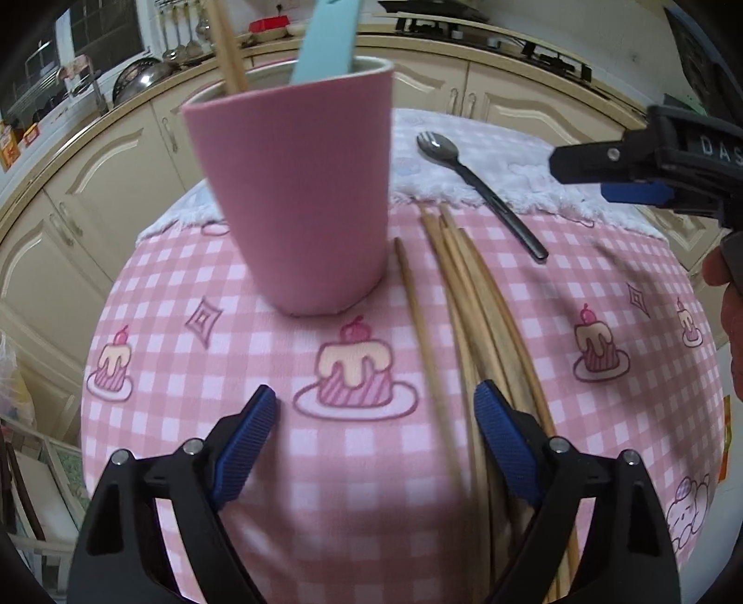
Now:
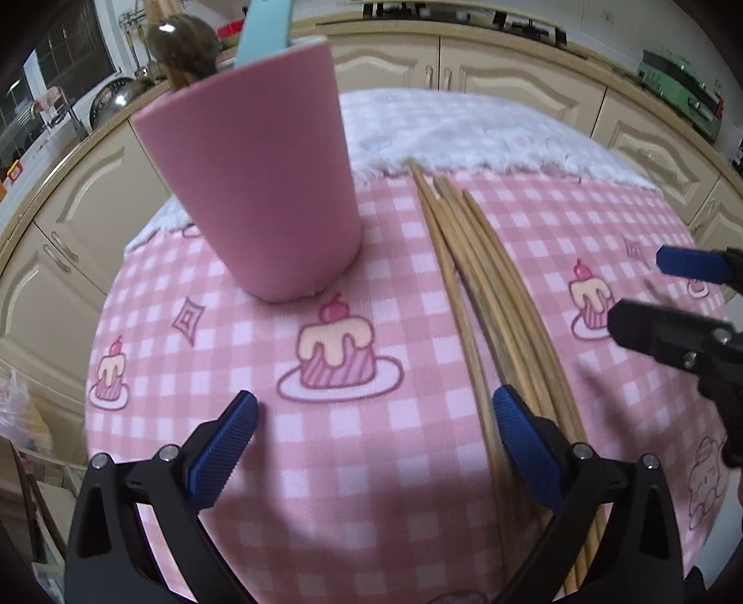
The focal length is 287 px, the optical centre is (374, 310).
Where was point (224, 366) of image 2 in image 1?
[239, 374]
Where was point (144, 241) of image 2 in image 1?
[160, 231]
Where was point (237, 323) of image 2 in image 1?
[255, 332]
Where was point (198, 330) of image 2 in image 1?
[213, 333]
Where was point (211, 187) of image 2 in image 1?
[257, 198]
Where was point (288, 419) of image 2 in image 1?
[303, 433]
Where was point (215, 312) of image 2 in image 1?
[232, 317]
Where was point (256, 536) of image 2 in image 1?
[259, 543]
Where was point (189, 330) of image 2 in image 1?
[204, 331]
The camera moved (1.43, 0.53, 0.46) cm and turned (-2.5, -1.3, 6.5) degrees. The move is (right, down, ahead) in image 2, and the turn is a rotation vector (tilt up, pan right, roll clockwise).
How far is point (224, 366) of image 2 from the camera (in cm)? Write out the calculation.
In image 1: (239, 374)
Lens distortion: too large to triangulate
Depth ≈ 12.5 cm
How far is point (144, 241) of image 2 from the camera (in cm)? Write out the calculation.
In image 1: (160, 231)
Lens distortion: too large to triangulate
Depth ≈ 18.2 cm
